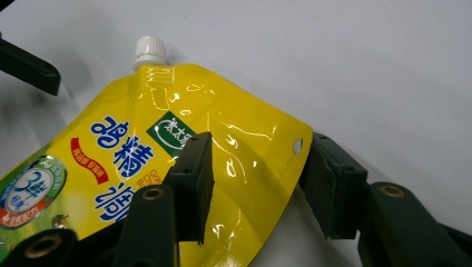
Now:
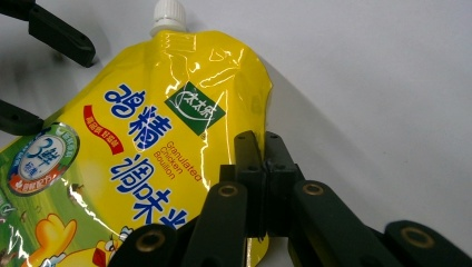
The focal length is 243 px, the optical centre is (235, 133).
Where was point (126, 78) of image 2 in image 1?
[111, 110]
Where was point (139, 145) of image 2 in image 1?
[123, 173]
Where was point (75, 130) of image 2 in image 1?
[62, 162]
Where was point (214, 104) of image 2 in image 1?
[192, 131]
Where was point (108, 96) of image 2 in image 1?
[94, 128]
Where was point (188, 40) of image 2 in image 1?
[168, 73]
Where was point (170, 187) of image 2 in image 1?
hidden
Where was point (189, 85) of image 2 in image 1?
[169, 114]
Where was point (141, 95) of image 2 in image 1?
[125, 125]
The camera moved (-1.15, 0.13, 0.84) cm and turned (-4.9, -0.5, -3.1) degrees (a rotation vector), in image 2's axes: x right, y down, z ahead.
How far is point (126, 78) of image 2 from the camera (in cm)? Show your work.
Same point in image 1: (111, 110)
Lens distortion: small
Corrected for the turn = (111, 110) rotated by (4.9, 0.5, 3.1) degrees = (114, 82)
Shift in x = 114 − 126 = -12 px
Pixels from centre = 114 − 235 = -121 px
Depth = (focal length × move right − pixels from centre × move ahead) ÷ shift = (243 × (-1.15) − (-121) × 0.84) ÷ (-12) = (-279.45 − (-101.64)) ÷ (-12) = -177.81 ÷ (-12) = 14.8 cm
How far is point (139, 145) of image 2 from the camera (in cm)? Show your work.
Same point in image 1: (123, 173)
Lens distortion: small
Corrected for the turn = (123, 173) rotated by (4.9, 0.5, 3.1) degrees = (125, 146)
Shift in x = 125 − 139 = -14 px
Pixels from centre = 125 − 235 = -110 px
Depth = (focal length × move right − pixels from centre × move ahead) ÷ shift = (243 × (-1.15) − (-110) × 0.84) ÷ (-14) = (-279.45 − (-92.4)) ÷ (-14) = -187.05 ÷ (-14) = 13.4 cm
